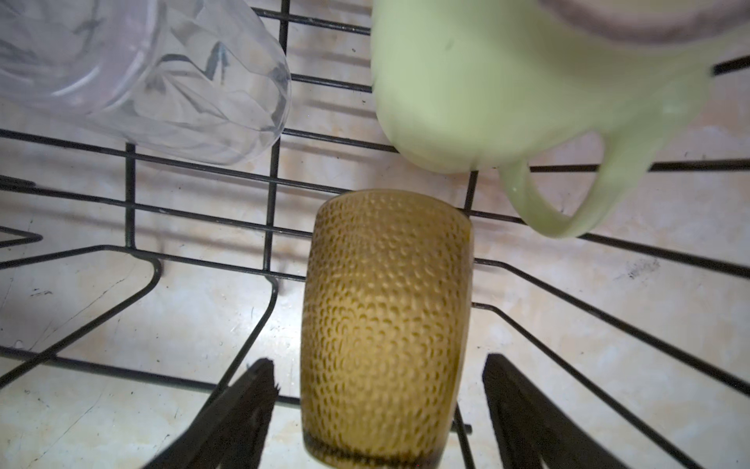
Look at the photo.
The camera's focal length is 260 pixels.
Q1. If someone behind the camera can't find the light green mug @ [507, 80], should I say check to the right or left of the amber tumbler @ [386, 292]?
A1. Right.

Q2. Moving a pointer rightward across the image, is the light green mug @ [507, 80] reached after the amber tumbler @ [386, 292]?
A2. Yes.

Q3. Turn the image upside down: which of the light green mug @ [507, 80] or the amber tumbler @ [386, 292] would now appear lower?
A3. The light green mug.

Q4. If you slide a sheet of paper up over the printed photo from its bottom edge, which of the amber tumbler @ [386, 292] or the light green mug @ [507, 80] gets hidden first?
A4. The amber tumbler.

